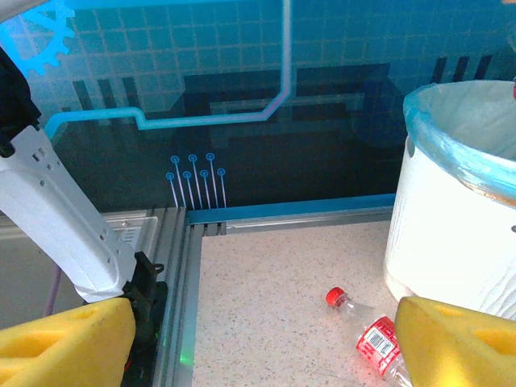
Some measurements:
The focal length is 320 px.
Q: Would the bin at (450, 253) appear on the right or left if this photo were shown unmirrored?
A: right
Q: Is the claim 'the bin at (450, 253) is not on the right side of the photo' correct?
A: no
